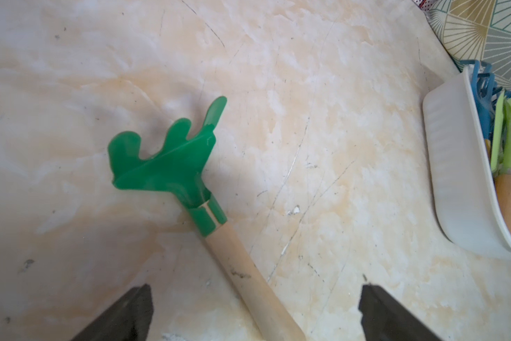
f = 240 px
- What lateral offset separates the white storage box seen at (463,187) from the gripper's fingertips?
- Right 24.5 cm
- Is the gripper going to be short of the white storage box seen at (463,187) even after moving 10 cm in the direction it points?
- Yes
